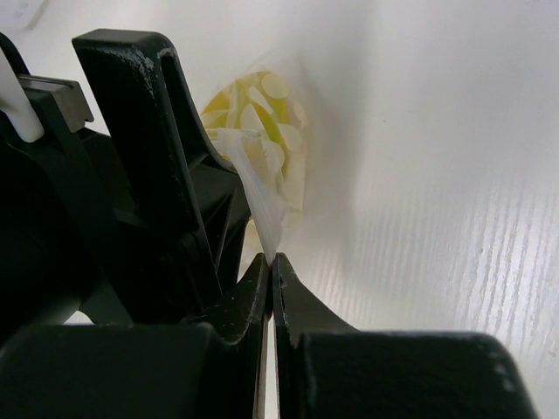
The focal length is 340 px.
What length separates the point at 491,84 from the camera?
7.75 inches

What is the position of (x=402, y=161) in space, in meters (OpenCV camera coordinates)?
(0.077, -0.032, 0.215)

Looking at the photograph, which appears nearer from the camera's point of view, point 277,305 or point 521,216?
point 277,305

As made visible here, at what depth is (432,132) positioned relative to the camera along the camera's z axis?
208 millimetres

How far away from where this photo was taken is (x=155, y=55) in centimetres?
7.6

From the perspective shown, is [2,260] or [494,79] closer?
[2,260]

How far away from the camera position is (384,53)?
0.217 m

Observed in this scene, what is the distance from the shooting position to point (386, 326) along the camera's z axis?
221 mm

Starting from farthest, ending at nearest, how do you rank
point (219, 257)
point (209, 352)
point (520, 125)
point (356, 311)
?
point (356, 311) → point (520, 125) → point (219, 257) → point (209, 352)

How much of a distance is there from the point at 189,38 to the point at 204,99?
51 mm

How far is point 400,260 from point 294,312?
0.150 m

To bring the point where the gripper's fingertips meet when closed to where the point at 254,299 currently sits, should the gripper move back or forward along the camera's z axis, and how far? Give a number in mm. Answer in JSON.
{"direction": "back", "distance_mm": 55}

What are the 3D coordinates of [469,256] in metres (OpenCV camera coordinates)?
(0.114, 0.026, 0.203)

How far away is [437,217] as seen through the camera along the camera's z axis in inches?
8.22

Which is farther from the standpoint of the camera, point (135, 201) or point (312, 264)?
point (312, 264)

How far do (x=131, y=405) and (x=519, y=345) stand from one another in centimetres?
23.3

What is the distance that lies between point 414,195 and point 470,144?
0.141 feet

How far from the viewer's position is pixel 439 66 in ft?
0.676

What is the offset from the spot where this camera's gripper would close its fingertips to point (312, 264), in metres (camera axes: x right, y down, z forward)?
(0.026, 0.016, 0.088)

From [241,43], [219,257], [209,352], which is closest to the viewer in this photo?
[209,352]

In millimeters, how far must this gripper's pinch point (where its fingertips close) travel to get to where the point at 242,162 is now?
46

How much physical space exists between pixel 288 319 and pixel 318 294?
0.525 feet

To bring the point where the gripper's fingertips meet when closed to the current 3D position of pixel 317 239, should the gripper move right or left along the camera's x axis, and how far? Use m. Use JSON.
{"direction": "right", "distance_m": 0.030}

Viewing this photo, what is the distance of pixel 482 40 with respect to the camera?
0.198 metres

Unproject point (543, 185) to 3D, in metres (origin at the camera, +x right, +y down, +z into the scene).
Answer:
(0.148, -0.015, 0.189)

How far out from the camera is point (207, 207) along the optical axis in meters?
0.133

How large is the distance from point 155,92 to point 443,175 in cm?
18.1
